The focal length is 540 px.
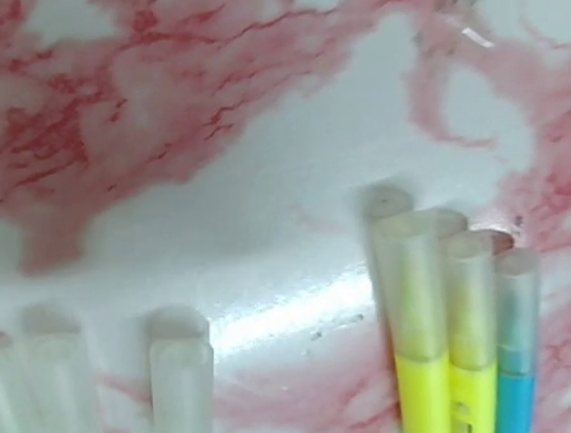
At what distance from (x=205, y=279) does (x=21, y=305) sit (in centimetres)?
4.5

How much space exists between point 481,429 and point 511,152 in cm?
8.2

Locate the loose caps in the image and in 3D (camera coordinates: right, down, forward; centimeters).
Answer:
(41,386), at (-6.2, 4.5, 12.6)

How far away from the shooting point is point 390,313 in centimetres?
13.5

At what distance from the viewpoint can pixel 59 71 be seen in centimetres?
10.2

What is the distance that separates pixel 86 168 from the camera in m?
0.110

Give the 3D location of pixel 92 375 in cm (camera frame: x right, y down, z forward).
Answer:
(-4.8, 4.1, 12.7)

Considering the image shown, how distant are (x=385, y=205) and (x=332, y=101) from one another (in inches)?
1.13

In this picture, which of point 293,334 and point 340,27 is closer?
point 340,27

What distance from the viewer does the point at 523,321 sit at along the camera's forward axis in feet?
0.457

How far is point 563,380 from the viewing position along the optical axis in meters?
0.171

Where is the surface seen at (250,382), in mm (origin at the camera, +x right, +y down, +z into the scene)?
(-8, 44, 138)

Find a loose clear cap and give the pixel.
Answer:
(180,386)

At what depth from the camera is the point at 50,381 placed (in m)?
0.126

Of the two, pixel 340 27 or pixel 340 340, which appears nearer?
pixel 340 27

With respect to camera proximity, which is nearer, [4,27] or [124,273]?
[4,27]

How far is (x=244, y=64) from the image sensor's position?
110mm

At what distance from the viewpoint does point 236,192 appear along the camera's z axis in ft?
0.392

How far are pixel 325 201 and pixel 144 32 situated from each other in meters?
0.055
